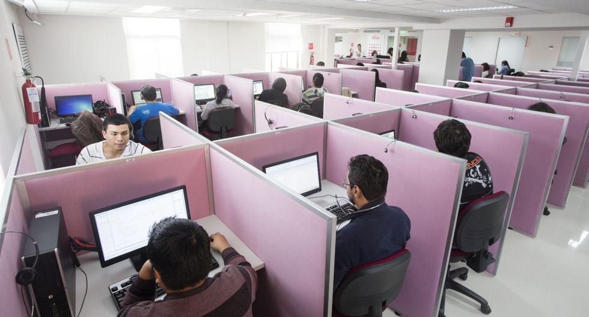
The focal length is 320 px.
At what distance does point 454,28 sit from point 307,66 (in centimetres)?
494

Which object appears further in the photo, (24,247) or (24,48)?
(24,48)

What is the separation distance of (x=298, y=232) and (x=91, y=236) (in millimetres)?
1104

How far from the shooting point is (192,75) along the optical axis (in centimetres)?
544

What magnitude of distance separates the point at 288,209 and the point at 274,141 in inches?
38.1

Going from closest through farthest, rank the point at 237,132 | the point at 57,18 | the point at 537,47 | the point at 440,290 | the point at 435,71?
1. the point at 440,290
2. the point at 237,132
3. the point at 57,18
4. the point at 435,71
5. the point at 537,47

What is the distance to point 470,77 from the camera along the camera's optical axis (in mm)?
7816

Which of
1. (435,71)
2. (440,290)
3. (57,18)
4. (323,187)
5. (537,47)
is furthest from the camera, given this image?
(537,47)

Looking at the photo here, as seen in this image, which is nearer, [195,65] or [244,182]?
[244,182]

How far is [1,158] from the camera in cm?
232

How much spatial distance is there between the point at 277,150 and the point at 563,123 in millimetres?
2330

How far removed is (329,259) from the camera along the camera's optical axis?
117 cm

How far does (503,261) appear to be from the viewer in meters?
2.63

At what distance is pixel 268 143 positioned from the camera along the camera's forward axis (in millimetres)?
2195

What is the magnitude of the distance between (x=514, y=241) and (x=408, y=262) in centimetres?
213

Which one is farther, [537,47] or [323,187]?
[537,47]

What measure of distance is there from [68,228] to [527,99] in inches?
171

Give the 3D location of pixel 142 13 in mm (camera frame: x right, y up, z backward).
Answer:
(-3056, 2912, -6512)

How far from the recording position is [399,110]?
2.87 m

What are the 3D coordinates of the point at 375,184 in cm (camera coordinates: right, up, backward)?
(38, -12, -152)

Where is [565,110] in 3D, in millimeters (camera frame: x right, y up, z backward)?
(2800, 500, -3357)

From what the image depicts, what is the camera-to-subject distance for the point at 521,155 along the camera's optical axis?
2.25 metres

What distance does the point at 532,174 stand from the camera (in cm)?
285
